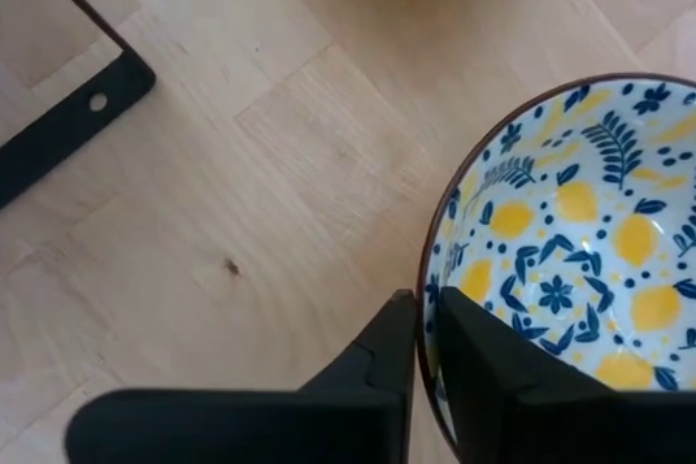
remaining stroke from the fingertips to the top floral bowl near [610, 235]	0.031 m
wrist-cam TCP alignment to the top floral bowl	0.064 m to the right; 0.007 m up
